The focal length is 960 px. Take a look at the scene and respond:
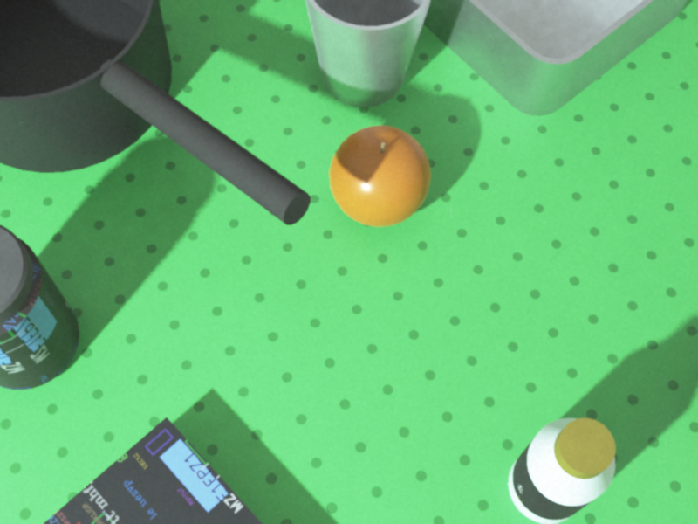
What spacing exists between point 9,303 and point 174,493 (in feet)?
0.48

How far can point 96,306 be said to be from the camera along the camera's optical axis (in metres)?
0.64

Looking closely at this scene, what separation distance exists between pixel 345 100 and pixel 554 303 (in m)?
0.21

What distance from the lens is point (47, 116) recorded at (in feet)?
2.03

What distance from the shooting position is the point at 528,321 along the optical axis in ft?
2.12

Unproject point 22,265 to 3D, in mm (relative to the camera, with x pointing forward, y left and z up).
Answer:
(528, 180, -2)

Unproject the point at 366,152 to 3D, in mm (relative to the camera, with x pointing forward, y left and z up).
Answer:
(625, -12, 72)

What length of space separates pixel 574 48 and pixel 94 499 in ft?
1.56

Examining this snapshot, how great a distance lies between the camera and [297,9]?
0.75 metres

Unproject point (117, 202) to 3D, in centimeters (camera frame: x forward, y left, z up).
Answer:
(67.7, 16.4, 4.2)

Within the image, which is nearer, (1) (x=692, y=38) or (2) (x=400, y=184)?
(2) (x=400, y=184)

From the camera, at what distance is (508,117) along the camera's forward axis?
2.338 ft

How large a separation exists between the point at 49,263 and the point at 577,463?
37.5 centimetres

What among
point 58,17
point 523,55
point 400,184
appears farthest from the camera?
point 58,17

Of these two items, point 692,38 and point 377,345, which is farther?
point 692,38

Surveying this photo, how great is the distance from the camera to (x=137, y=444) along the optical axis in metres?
0.57

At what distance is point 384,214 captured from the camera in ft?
2.08

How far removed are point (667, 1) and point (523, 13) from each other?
0.355 feet

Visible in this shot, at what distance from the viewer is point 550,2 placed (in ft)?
2.47

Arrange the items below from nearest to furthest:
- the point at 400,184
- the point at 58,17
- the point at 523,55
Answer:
the point at 400,184 → the point at 523,55 → the point at 58,17

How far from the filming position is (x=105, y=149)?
0.68 metres

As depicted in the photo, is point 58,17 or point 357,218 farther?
point 58,17

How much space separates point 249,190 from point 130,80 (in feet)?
0.39
